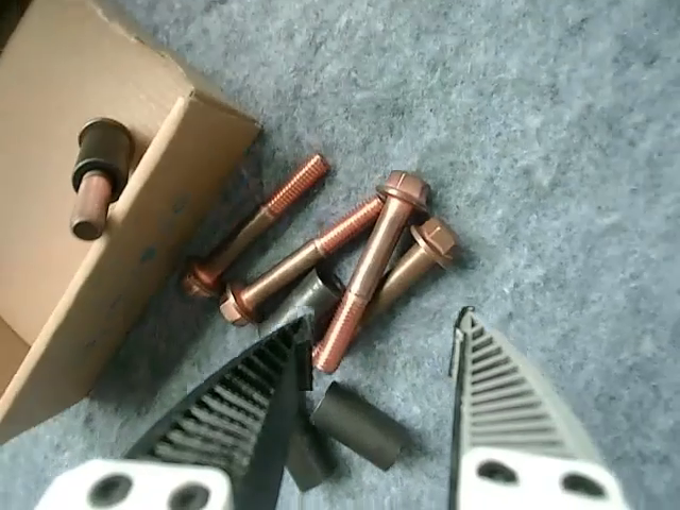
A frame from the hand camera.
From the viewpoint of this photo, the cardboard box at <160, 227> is 6.8 inches away.
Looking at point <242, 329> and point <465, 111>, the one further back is point <242, 329>.
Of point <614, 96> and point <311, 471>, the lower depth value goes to point <614, 96>.
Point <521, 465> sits 3.0 inches from the camera.
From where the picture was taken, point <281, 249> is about 7.5 inches away.
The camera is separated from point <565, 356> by 6.6 inches.
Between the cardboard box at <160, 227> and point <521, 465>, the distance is 5.6 inches.
